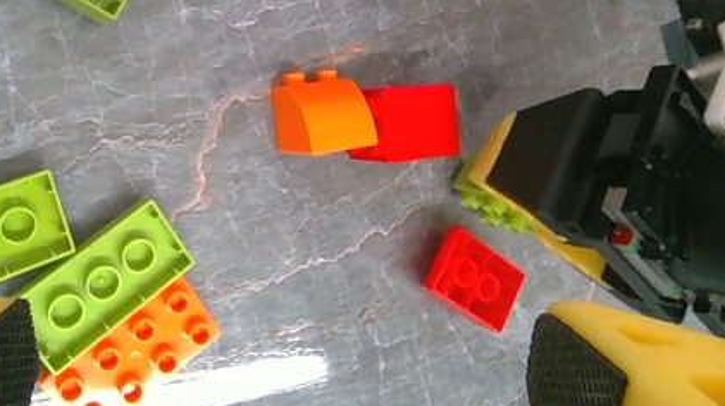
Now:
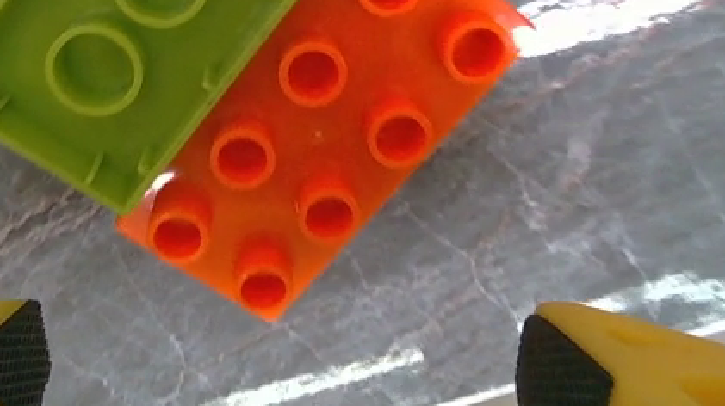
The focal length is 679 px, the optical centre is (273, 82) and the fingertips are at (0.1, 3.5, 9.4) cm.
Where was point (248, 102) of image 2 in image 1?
[117, 337]
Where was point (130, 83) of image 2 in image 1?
[78, 320]
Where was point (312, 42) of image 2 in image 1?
[147, 319]
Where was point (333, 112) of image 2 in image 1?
[146, 347]
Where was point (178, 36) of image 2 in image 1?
[102, 305]
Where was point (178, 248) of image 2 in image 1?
[70, 395]
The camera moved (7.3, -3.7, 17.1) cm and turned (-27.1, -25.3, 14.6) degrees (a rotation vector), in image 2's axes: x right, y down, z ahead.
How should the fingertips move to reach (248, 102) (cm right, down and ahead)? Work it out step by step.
In image 1: (117, 337)
Lens distortion: small
Corrected for the turn = (117, 337) rotated by (27.1, 25.3, -14.6) degrees = (450, -6)
Disparity in x = 450 − 248 = 202 px
Pixels from centre = 450 − 273 = 177 px
Depth = (focal length × move right − pixels from centre × move ahead) / disparity = (679 × 7.3 − 177 × 17.1) / 202 = (4956.7 − 3026.7) / 202 = 1930 / 202 = 9.6 cm
Right of the camera = (x − centre x) × depth / focal length = (248 − 273) × 9.6 / 679 = -0.4 cm
Down from the camera = (y − centre y) × depth / focal length = (102 − 82) × 9.6 / 679 = 0.3 cm
Offset = (right, down, depth) − fingertips = (-0.4, 0.3, 9.6) − (0.1, 3.5, 9.4) = (-0.5, -3.2, 0.2) cm
Between the fingers? no
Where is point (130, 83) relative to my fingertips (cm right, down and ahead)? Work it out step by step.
In image 1: (78, 320)
Lens distortion: small
Corrected for the turn = (78, 320) rotated by (27.1, 25.3, -14.6) degrees = (410, -13)
Disparity in x = 410 − 130 = 280 px
Pixels from centre = 410 − 273 = 137 px
Depth = (focal length × move right − pixels from centre × move ahead) / disparity = (679 × 7.3 − 137 × 17.1) / 280 = (4956.7 − 2342.7) / 280 = 2614 / 280 = 9.3 cm
Right of the camera = (x − centre x) × depth / focal length = (130 − 273) × 9.3 / 679 = -2.0 cm
Down from the camera = (y − centre y) × depth / focal length = (83 − 82) × 9.3 / 679 = 0.0 cm
Offset = (right, down, depth) − fingertips = (-2.0, 0.0, 9.3) − (0.1, 3.5, 9.4) = (-2.1, -3.5, -0.1) cm
Between the fingers? no
